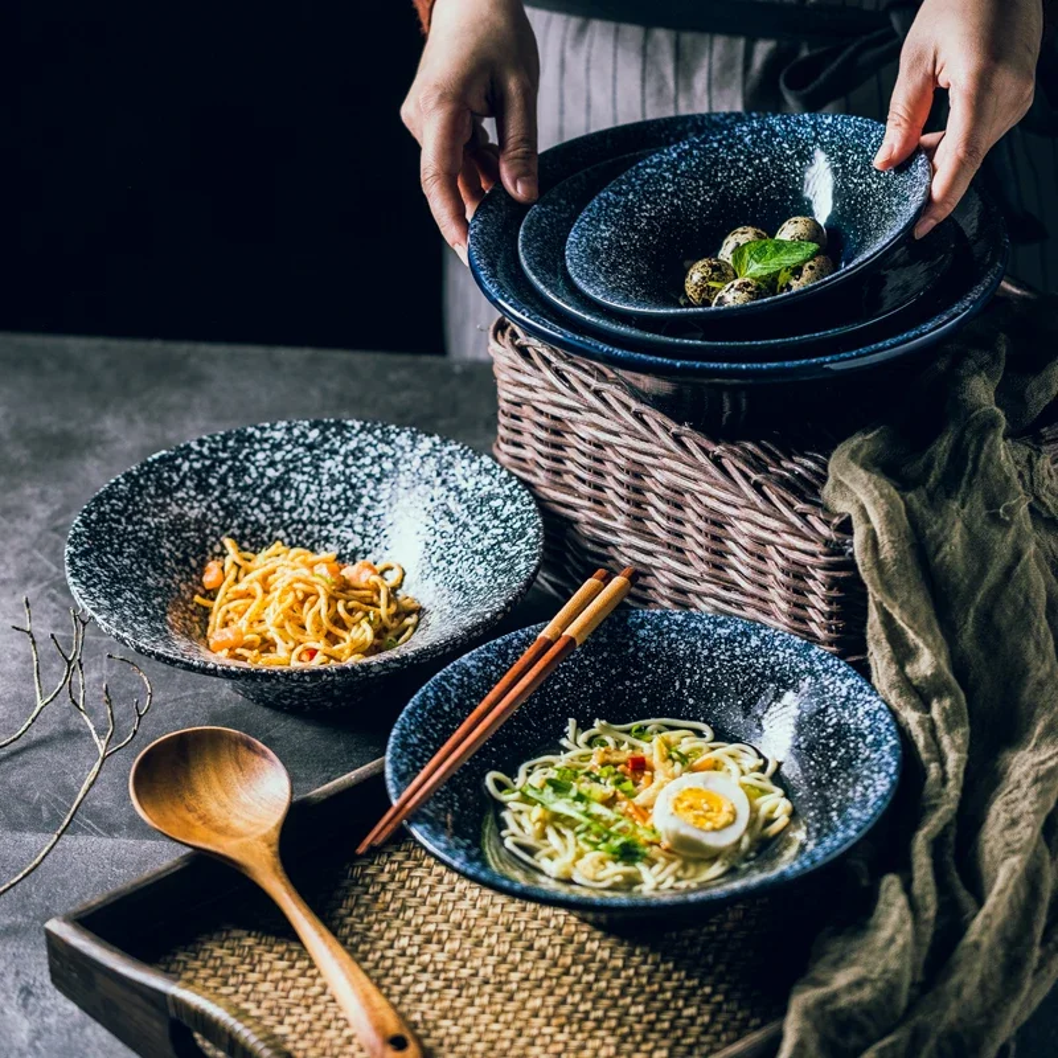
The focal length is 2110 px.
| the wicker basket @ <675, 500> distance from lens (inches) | 45 |
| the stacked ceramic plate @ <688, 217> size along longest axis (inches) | 12 |
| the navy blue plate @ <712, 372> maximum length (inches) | 11 |
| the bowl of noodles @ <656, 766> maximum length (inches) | 10 |
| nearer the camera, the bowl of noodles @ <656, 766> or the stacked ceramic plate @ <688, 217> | bowl of noodles |
